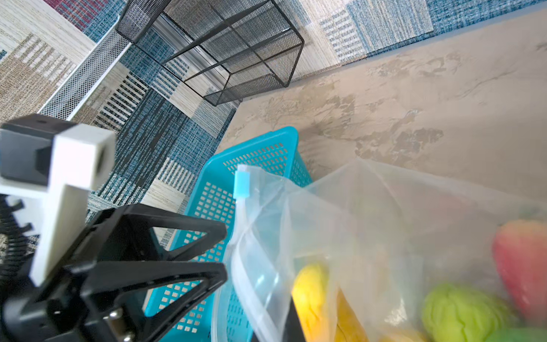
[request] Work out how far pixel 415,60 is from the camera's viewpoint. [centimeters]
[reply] Around 43.4 cm
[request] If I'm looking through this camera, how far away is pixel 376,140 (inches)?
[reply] Around 16.0 in
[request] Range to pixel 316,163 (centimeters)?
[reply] Around 47.5 cm
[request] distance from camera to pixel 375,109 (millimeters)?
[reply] Around 440 mm
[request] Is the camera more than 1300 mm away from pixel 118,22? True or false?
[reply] False
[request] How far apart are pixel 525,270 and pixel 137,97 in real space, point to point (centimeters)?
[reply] Around 84.0 cm
